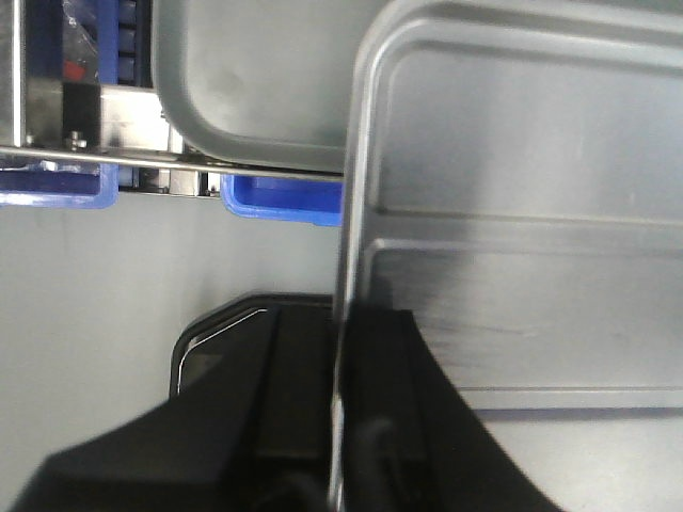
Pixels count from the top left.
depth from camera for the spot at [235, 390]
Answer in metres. 0.082 m
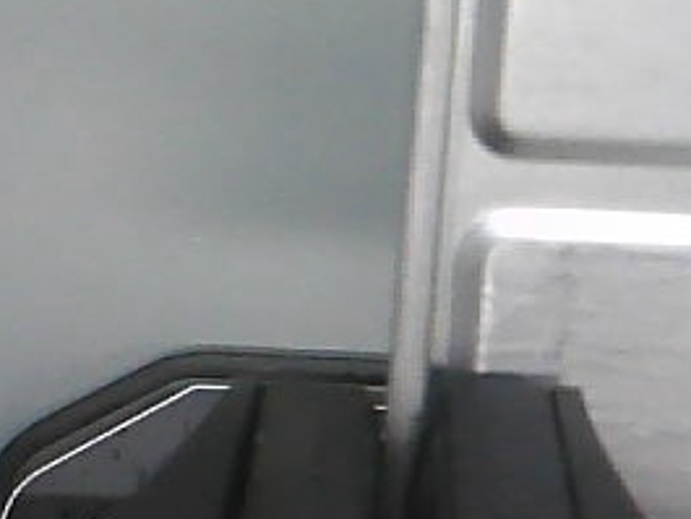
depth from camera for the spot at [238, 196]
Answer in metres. 0.933 m
